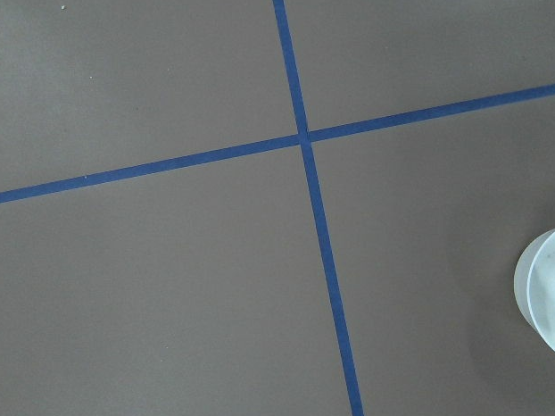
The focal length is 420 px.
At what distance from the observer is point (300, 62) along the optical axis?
38.1 cm

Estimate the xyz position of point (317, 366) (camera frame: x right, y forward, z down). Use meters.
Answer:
(0.035, 0.367, 0.140)

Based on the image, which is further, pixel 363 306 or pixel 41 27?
pixel 41 27

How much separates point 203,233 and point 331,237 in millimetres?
116

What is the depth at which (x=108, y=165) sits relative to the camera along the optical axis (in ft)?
1.263

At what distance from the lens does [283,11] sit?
1.259 ft

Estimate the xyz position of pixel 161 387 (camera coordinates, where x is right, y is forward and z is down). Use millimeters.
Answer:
(-105, 373, 162)

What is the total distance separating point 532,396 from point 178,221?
34.5 centimetres

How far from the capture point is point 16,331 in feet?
1.253

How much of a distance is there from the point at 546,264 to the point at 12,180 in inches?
19.13

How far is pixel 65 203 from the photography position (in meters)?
0.385

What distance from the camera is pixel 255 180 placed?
0.378 meters

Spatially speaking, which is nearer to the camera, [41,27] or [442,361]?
[442,361]

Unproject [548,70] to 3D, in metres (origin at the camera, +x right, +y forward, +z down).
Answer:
(0.241, 0.369, -0.122)

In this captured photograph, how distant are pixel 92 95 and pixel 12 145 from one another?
90 mm

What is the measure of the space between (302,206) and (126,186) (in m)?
0.163

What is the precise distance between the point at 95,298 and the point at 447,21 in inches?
16.06

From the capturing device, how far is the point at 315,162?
0.376 meters

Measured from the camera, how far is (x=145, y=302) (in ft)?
1.238

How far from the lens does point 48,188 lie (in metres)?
0.387
